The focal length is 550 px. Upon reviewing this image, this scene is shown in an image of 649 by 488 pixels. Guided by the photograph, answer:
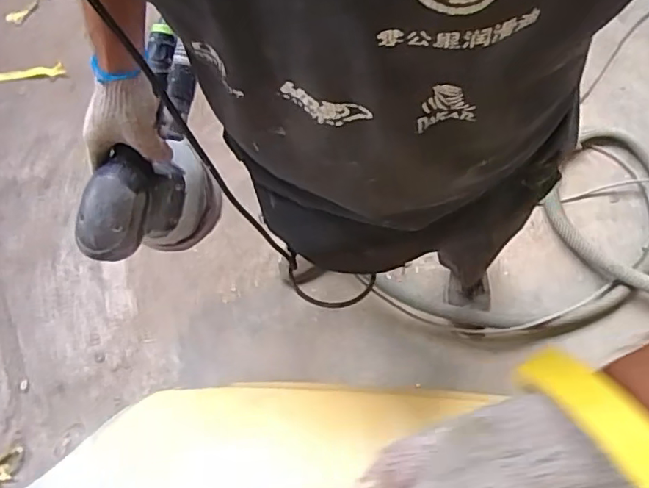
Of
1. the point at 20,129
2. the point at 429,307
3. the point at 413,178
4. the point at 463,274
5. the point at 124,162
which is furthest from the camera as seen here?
the point at 20,129

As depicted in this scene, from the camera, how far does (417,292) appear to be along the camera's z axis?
110.7cm

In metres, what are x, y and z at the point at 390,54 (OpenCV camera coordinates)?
(0.028, -0.082, 0.228)

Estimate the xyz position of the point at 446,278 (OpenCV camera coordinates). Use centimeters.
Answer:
(23.2, 5.9, 109.9)

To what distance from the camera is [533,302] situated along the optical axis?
104.7 cm

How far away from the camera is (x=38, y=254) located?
3.860 ft

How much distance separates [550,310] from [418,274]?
0.239 metres

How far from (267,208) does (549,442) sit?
35.2cm

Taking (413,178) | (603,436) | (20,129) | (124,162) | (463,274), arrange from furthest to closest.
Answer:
(20,129), (463,274), (124,162), (413,178), (603,436)

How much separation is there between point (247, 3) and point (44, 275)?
111.3 centimetres

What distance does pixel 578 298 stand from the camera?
40.39 inches

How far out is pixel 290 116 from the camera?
0.318m

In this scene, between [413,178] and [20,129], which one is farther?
[20,129]

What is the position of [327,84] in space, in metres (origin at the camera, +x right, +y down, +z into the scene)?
(0.001, -0.080, 0.266)

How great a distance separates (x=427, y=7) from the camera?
0.199 m

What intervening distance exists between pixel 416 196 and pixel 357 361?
73.5cm

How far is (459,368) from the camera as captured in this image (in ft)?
3.709

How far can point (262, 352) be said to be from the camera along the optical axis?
1115 mm

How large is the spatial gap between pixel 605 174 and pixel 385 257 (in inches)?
29.11

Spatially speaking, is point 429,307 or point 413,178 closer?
point 413,178

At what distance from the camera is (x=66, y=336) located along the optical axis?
115.1 cm

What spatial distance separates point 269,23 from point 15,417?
116.1 cm

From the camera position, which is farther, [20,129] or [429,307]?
[20,129]
